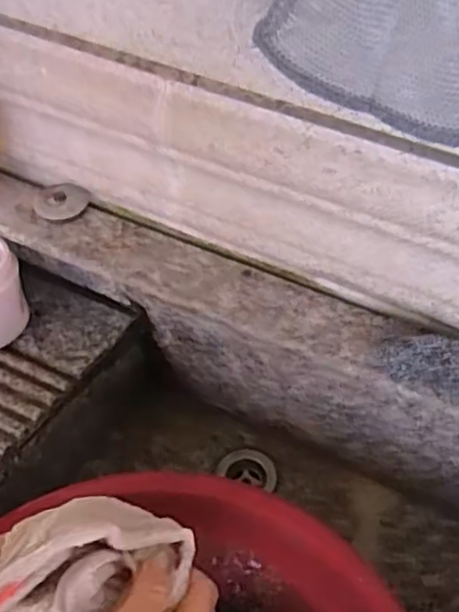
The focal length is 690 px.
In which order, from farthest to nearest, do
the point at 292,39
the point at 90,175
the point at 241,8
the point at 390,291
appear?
the point at 90,175 → the point at 390,291 → the point at 241,8 → the point at 292,39

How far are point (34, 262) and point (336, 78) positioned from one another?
1.483 ft

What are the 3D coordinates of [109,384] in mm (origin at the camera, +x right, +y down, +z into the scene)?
(-116, 76, 673)

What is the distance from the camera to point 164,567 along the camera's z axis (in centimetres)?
38.3

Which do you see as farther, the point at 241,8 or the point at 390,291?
the point at 390,291

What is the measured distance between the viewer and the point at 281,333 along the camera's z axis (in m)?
0.53

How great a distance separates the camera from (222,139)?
0.49m

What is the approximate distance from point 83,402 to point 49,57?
297 mm

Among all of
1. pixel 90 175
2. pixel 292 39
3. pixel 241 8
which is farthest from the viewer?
pixel 90 175

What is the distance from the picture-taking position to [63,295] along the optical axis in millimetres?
695

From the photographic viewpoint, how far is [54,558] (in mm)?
365

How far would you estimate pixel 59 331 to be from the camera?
65.9 centimetres

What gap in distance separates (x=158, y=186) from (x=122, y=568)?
299 mm

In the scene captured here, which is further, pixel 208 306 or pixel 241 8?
pixel 208 306

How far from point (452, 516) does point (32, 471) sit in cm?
38.5

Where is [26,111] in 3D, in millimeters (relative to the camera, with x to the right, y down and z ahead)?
(-167, -160, 581)

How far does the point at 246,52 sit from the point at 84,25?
12.9cm

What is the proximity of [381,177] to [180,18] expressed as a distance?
0.17m

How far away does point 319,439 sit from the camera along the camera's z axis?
0.68m

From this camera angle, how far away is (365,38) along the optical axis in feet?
1.07

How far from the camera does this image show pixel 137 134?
0.53 meters

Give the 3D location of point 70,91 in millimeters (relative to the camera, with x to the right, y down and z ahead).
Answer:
(-119, -161, 529)

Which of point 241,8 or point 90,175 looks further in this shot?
point 90,175
